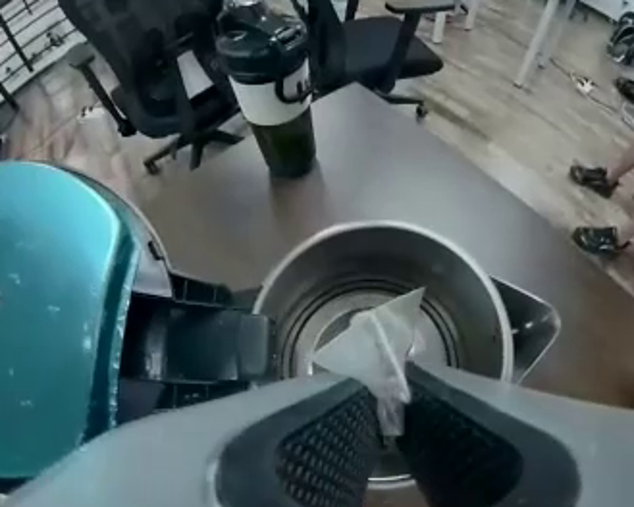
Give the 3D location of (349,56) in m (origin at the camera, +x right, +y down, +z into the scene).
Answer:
(0.098, -0.774, 0.997)

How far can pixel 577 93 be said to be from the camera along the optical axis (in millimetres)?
1397

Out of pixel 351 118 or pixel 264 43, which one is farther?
pixel 351 118

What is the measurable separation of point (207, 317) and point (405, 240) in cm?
8.2

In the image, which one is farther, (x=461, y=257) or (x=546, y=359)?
(x=546, y=359)

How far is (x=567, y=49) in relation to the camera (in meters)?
1.65

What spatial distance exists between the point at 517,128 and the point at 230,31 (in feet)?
5.67

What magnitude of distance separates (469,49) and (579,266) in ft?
7.56

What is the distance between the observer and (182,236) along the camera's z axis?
1.264ft

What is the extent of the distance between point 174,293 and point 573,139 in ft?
6.78

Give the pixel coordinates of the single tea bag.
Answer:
[384,332]

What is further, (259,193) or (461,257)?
(259,193)

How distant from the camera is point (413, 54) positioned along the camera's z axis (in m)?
0.96

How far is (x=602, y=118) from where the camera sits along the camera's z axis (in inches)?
50.04

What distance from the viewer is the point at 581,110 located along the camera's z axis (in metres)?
1.32

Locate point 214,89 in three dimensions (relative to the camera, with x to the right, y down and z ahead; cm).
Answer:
(-41.0, -60.2, 101.3)

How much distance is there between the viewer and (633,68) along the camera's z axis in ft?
4.88

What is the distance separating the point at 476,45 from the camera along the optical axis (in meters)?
1.73
